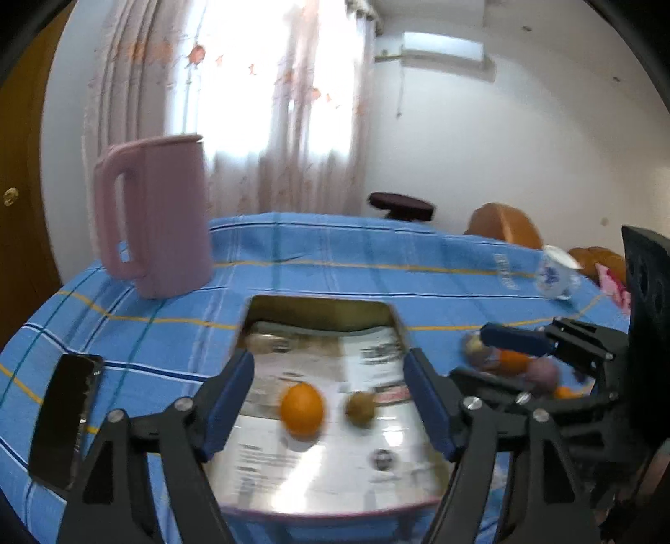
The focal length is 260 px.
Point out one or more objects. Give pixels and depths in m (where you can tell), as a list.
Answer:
- shallow rectangular metal tray (318, 310): 0.263 m
- matte pink plastic jug (155, 222): 0.256 m
- flat black phone (65, 419)
- desk (327, 255): 0.422 m

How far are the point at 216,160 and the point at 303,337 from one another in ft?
3.550

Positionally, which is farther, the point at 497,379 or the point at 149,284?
the point at 149,284

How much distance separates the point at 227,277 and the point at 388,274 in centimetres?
25.4

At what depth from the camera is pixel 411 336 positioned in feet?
0.931

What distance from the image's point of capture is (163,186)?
24.3 cm

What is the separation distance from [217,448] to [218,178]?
4.026 ft

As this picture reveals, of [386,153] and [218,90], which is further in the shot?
[386,153]

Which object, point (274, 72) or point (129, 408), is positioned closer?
point (129, 408)

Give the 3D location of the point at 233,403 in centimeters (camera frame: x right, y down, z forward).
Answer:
(-3.7, 4.6, 8.8)

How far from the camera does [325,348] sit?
256 mm

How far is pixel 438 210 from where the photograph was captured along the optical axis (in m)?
2.341

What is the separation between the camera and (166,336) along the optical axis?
23.6cm

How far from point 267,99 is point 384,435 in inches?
57.87

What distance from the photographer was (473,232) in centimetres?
182.3

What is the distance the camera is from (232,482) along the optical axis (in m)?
0.125

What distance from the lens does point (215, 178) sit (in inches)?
40.35

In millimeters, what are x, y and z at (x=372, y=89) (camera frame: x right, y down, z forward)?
(445, -1927, 1937)
